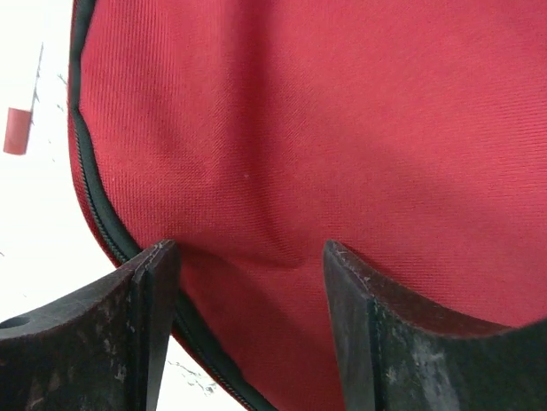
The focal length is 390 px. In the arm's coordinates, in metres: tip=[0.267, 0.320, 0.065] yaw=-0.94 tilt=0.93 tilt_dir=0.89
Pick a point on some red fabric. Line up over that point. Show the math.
Red fabric: pixel (381, 118)
Going straight down, the gripper lands at: (249, 249)
Offset right in the image: about 0.050 m
Offset up in the image: about 0.048 m
Image right, in the arm's axes = (cos(yaw), sin(yaw)) = (cos(-0.94), sin(-0.94)) = (0.590, -0.808)
Image up, in the arm's axes = (-sin(yaw), cos(yaw)) = (0.808, 0.590)
Move = offset right * image right + offset up * image up = 0.050 * (0.590, -0.808) + 0.048 * (0.808, 0.590) = (0.068, -0.012) m
New position = tip + move = (0.267, 0.320) + (0.068, -0.012) = (0.335, 0.308) m
Distance to move = sqrt(0.068^2 + (-0.012)^2) = 0.069 m
Lined up to begin with (within 0.02 m)? 0.069 >= 0.02, so no
